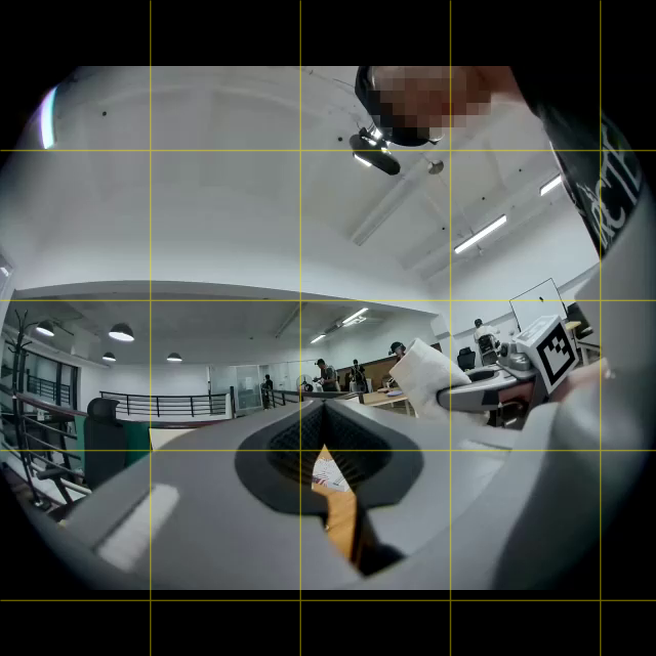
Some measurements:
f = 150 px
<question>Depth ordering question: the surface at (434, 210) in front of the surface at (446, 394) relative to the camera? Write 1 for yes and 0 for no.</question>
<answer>0</answer>
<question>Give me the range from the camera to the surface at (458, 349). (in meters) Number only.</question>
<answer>3.53</answer>
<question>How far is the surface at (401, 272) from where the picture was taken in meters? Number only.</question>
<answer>3.46</answer>
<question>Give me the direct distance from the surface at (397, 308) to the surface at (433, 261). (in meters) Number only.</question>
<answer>2.23</answer>
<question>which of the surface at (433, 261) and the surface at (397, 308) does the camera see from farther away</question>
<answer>surface at (433, 261)</answer>
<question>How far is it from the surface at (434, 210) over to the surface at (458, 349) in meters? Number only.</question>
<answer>3.51</answer>
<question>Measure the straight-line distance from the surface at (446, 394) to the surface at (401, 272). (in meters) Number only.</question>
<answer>3.93</answer>
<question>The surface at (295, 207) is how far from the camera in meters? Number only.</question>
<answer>2.11</answer>
